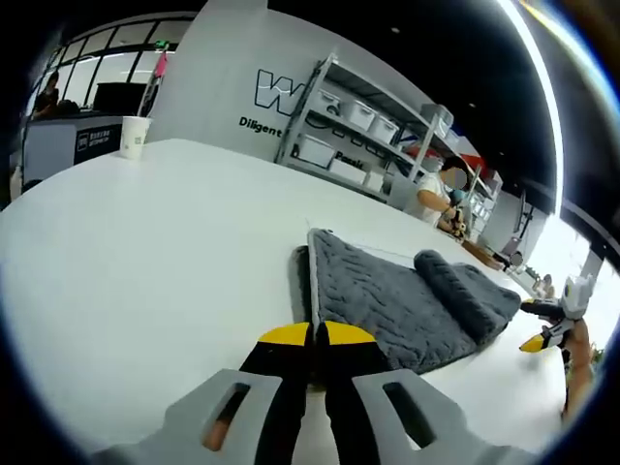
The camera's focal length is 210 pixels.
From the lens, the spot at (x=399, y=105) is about 1.9m away.
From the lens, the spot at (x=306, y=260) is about 0.2m away.
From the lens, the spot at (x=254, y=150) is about 2.3m away.
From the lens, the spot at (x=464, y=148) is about 3.2m away.
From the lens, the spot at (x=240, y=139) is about 2.2m away.
